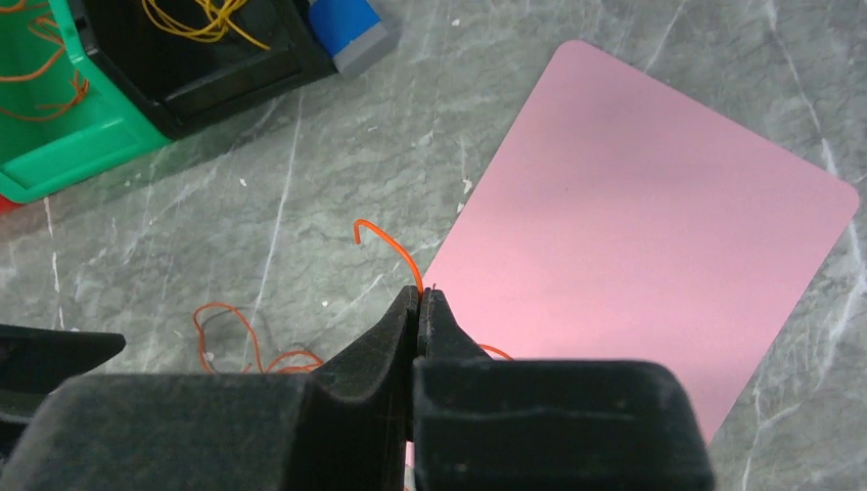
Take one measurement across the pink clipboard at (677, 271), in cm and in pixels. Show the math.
Physical size ≈ 21.8 cm
Opposite edges: (491, 162), (778, 331)
Apparent size = √((778 − 491)² + (331 − 162)²) = 333 px
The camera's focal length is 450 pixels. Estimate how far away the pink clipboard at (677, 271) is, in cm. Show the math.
Distance from the camera = focal length × physical size / apparent size = 450 × 21.8 / 333 = 29.5 cm
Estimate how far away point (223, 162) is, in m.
0.327
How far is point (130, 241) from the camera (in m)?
0.334
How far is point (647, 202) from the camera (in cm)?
29.5
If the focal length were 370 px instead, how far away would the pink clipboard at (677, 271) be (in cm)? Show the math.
Distance from the camera = focal length × physical size / apparent size = 370 × 21.8 / 333 = 24.2 cm
